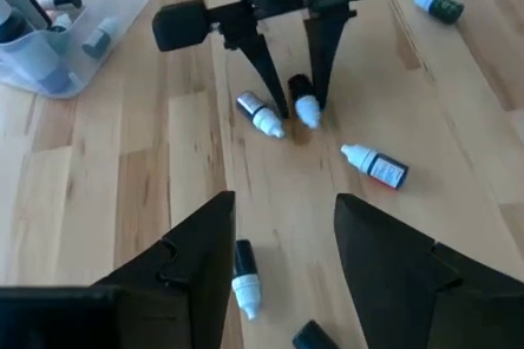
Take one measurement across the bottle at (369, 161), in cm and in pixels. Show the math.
Real size ≈ 5.0 cm
Edges: (341, 147), (404, 179)
Size in the image = √((404 − 341)² + (179 − 147)²) = 71 px
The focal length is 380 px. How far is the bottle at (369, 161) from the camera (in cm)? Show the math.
Depth = focal length × real size / size in the image = 380 × 5.0 / 71 = 26.8 cm
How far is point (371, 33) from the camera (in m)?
0.36
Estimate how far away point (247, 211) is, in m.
0.28
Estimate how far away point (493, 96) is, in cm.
30.5
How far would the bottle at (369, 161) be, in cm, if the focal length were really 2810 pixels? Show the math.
Depth = focal length × real size / size in the image = 2810 × 5.0 / 71 = 197.9 cm
